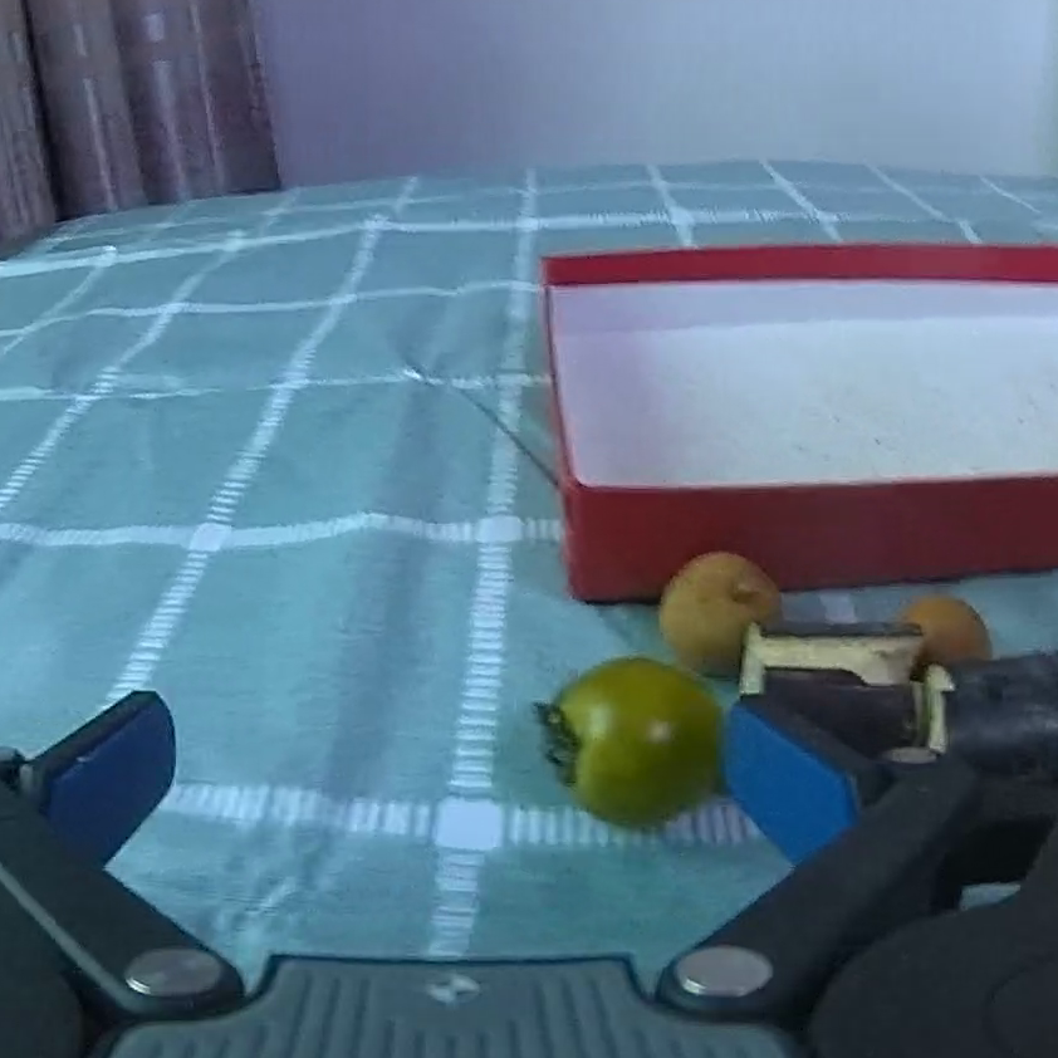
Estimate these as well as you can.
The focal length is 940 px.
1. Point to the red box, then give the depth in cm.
981,524, 21 cm
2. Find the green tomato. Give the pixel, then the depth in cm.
636,757, 16 cm
